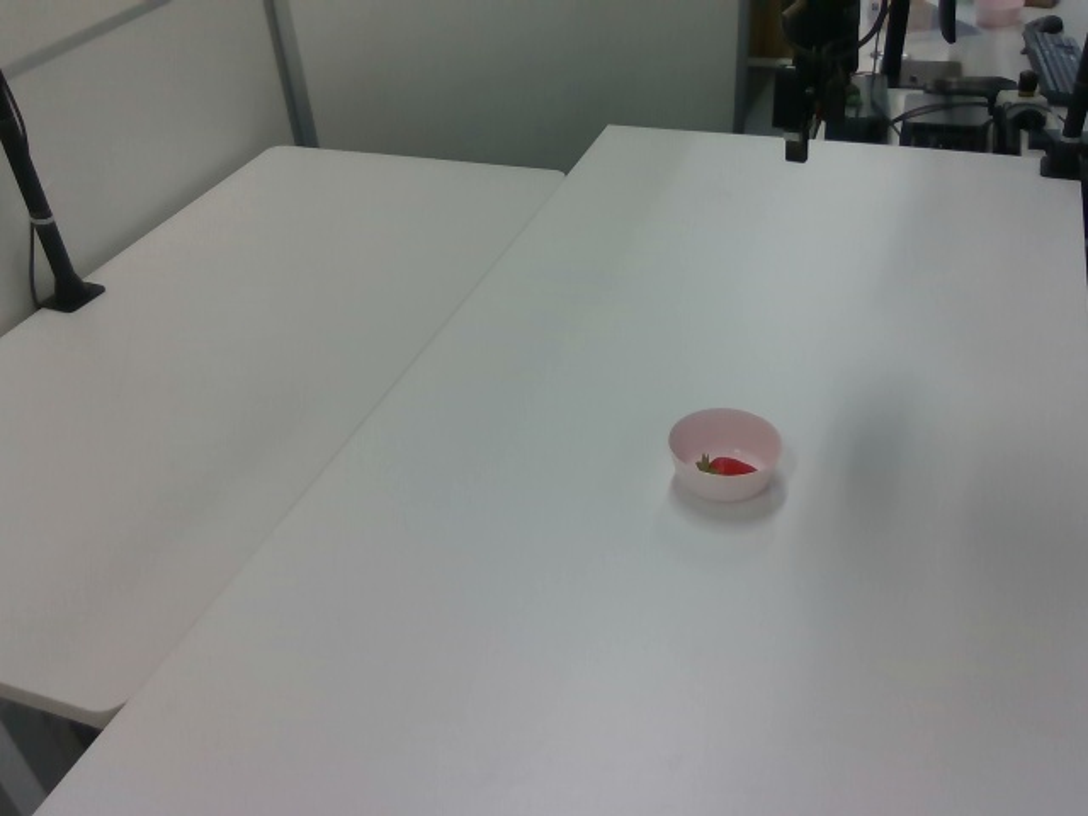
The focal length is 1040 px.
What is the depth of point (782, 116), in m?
1.00
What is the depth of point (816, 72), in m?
0.99
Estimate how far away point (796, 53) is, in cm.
98.1
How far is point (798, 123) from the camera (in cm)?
98.4
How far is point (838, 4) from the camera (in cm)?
94.3
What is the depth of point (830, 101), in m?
1.08
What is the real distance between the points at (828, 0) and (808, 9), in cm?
1.9
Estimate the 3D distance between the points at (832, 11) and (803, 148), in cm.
13.2
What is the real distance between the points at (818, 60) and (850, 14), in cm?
4.9
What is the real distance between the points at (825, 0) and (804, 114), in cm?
10.5
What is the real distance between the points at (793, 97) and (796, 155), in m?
0.07
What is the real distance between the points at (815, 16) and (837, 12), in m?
0.02
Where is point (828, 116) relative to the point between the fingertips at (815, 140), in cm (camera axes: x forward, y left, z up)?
2.4, -2.1, 3.1
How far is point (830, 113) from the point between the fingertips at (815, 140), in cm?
4.5
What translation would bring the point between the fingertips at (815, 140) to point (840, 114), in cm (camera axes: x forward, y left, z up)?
1.5, -3.1, 3.1
